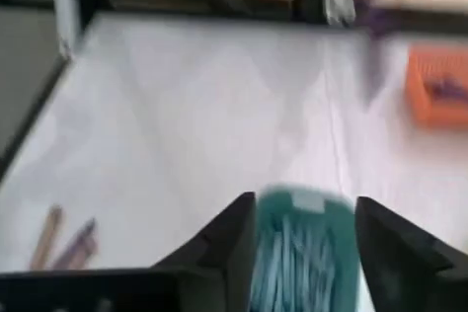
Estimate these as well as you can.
<question>Along the hand's up/down axis, how far is the teal basket at (296, 249) from the gripper's pointing line? Tell me briefly.</question>
<answer>Estimate: 6.0 inches down.</answer>
<question>fingertips to the teal basket at (296, 249), forward component along the gripper's pointing direction only? Tell me briefly.</question>
<answer>Still 7.2 inches.</answer>
